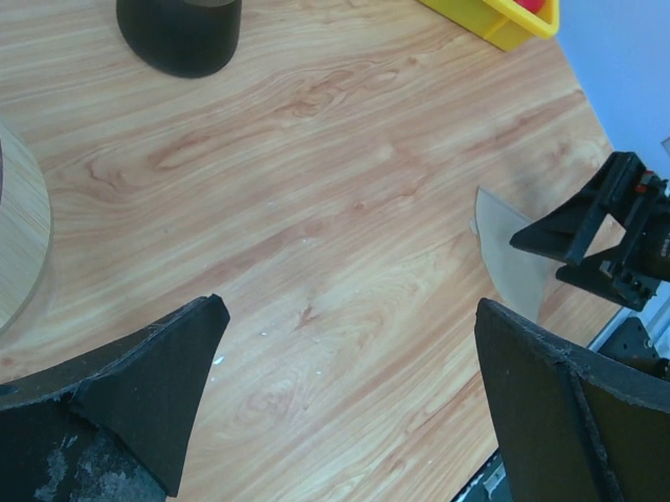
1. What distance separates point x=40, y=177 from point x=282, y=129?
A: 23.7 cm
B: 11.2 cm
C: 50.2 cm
A
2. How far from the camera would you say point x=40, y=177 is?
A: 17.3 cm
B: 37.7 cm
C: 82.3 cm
A
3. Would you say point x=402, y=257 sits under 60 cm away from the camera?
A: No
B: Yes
B
